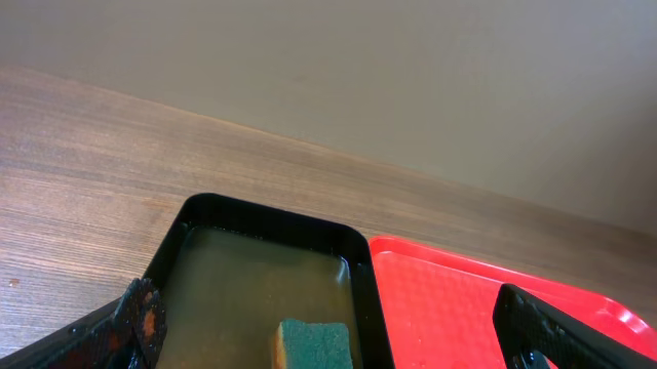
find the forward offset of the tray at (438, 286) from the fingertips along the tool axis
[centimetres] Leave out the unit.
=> 22.5
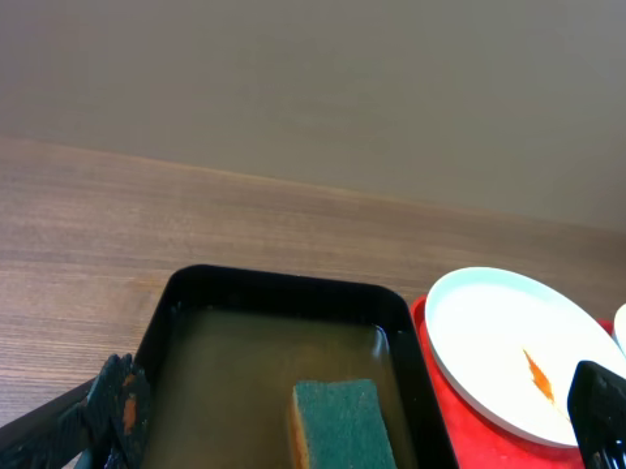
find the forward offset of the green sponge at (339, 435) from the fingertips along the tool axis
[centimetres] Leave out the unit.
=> 9.7
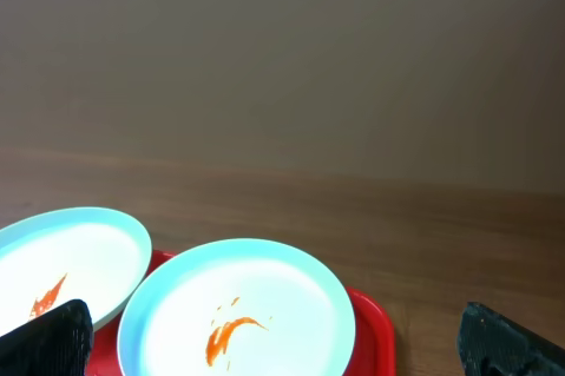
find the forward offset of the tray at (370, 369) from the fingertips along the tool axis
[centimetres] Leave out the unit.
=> 13.3
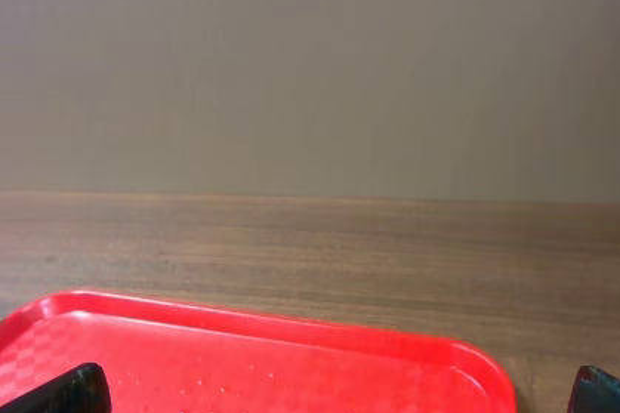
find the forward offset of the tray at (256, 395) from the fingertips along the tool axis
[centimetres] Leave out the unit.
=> 17.7
